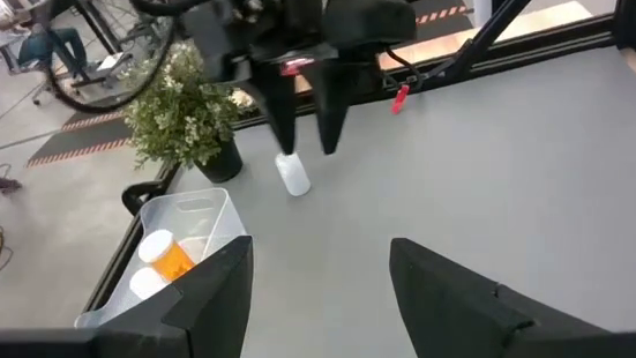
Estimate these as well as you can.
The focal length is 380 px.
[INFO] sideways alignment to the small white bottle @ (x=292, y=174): 0.8 centimeters left.
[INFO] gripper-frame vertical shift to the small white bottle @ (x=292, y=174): 10.2 centimeters down.
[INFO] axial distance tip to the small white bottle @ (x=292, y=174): 38.5 centimeters.
